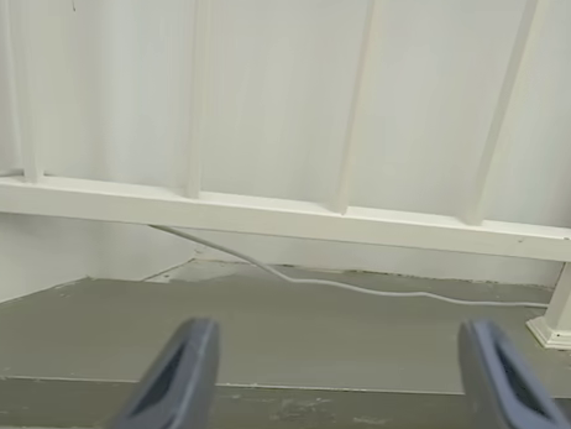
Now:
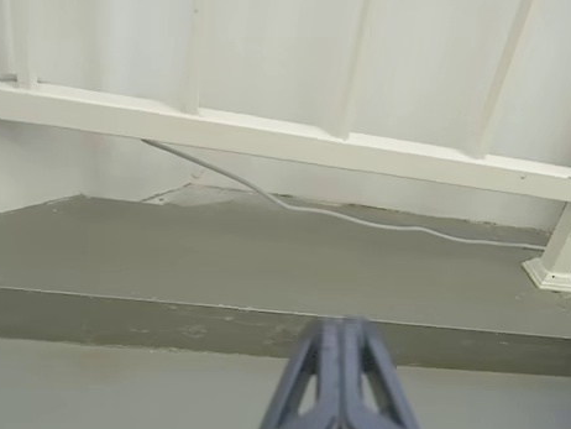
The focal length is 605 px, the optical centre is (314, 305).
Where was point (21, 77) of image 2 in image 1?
[28, 171]
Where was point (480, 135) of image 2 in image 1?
[474, 203]
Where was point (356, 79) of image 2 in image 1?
[350, 157]
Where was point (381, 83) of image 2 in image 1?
[375, 155]
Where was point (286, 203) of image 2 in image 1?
[288, 274]
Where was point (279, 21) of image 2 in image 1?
[275, 102]
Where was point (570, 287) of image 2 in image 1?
out of view
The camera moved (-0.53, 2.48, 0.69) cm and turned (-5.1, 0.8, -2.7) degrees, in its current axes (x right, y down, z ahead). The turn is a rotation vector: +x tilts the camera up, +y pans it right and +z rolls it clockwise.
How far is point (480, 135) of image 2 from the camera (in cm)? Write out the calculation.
In image 1: (474, 203)
Lens distortion: small
Corrected for the turn = (474, 203) rotated by (5.1, -0.8, 2.7) degrees = (474, 155)
Parallax in y = 155 − 135 = 20 px
Pixels from centre = 155 − 305 = -150 px
Depth = (focal length × move down − pixels from centre × move ahead) / parallax = (605 × 2.48 − (-150) × 0.69) / 20 = (1500.4 − (-103.5)) / 20 = 1603.9 / 20 = 80.2 cm
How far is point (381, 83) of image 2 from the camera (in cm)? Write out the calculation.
In image 1: (375, 155)
Lens distortion: small
Corrected for the turn = (375, 155) rotated by (5.1, -0.8, 2.7) degrees = (376, 100)
Parallax in y = 100 − 83 = 17 px
Pixels from centre = 100 − 305 = -205 px
Depth = (focal length × move down − pixels from centre × move ahead) / parallax = (605 × 2.48 − (-205) × 0.69) / 17 = (1500.4 − (-141.45)) / 17 = 1641.85 / 17 = 96.6 cm
